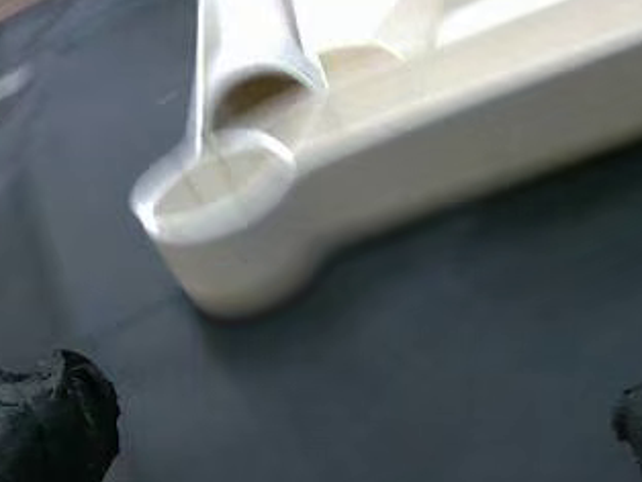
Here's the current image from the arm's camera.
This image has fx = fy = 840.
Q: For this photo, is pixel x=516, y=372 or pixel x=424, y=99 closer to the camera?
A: Pixel x=516, y=372
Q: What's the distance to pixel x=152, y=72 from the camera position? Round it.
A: About 48 cm
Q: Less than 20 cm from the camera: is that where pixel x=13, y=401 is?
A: Yes
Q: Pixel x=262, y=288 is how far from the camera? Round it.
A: About 27 cm
